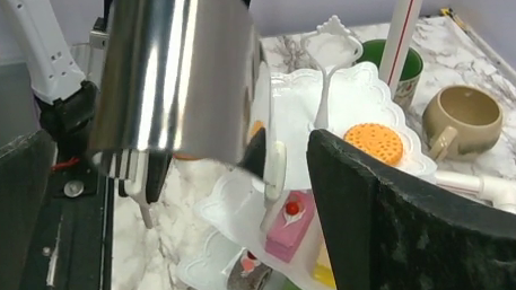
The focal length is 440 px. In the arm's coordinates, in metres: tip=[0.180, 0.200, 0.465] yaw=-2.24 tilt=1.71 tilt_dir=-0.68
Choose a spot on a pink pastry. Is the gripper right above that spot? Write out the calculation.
Pink pastry: at (287, 231)
Where the gripper would land: below the picture
Error right in the picture ≈ 0.076 m
Error up in the picture ≈ 0.125 m
Picture right, in the arm's axes = (cos(yaw), sin(yaw)) = (cos(-2.24), sin(-2.24)) = (-0.620, -0.784)
Picture up, in the arm's axes = (-sin(yaw), cos(yaw)) = (0.784, -0.620)
Move = error right × picture right + error up × picture up = 0.076 × (-0.620, -0.784) + 0.125 × (0.784, -0.620) = (0.051, -0.137) m
Goal = tip + move = (0.180, 0.200) + (0.051, -0.137) = (0.231, 0.063) m
Distance to move = √(0.051² + (-0.137)²) = 0.146 m
Lined up (within 0.02 m)? 0.146 ≥ 0.02, so no
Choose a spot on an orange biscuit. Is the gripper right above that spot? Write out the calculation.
Orange biscuit: at (375, 139)
Where the gripper would land: below the picture
Error right in the picture ≈ 0.149 m
Error up in the picture ≈ 0.151 m
Picture right, in the arm's axes = (cos(yaw), sin(yaw)) = (cos(-2.24), sin(-2.24)) = (-0.620, -0.784)
Picture up, in the arm's axes = (-sin(yaw), cos(yaw)) = (0.784, -0.620)
Move = error right × picture right + error up × picture up = 0.149 × (-0.620, -0.784) + 0.151 × (0.784, -0.620) = (0.026, -0.210) m
Goal = tip + move = (0.180, 0.200) + (0.026, -0.210) = (0.206, -0.010) m
Distance to move = √(0.026² + (-0.210)²) = 0.212 m
Lined up (within 0.02 m)? 0.212 ≥ 0.02, so no
